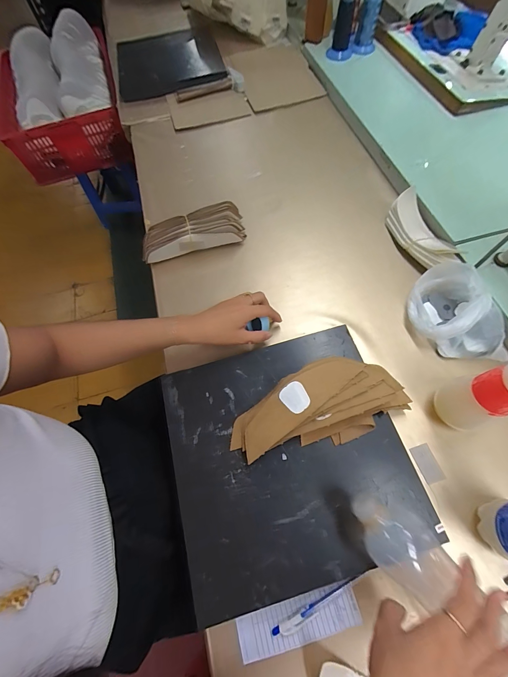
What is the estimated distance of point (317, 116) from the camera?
740mm

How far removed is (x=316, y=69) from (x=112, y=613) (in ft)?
4.012

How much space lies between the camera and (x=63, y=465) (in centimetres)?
25.8

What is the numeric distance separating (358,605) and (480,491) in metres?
0.212

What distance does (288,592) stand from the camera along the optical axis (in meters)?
0.326

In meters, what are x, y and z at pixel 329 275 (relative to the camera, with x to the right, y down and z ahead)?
(0.140, -0.117, 0.536)

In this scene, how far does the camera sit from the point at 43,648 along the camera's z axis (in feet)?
0.625

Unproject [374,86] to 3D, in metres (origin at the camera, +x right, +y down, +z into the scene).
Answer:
(0.330, -0.691, 0.789)

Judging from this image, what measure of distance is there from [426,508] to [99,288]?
1574mm

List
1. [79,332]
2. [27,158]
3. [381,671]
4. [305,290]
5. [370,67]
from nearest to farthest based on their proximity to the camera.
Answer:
1. [381,671]
2. [79,332]
3. [305,290]
4. [370,67]
5. [27,158]

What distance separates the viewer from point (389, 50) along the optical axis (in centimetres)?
73.9

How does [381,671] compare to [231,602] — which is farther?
[231,602]

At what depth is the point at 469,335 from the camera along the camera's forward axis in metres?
0.433

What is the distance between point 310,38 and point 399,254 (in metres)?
0.760

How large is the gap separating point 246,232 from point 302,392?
1.178 feet

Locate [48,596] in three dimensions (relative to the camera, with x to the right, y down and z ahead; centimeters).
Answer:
(-14.6, 18.3, 20.5)

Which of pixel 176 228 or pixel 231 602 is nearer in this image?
pixel 231 602

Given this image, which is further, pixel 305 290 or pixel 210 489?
pixel 305 290

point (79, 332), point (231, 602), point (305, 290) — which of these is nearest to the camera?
point (231, 602)

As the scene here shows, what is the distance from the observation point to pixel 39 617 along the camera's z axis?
196 millimetres

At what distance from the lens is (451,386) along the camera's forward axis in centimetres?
39.6

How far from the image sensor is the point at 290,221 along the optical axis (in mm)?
597
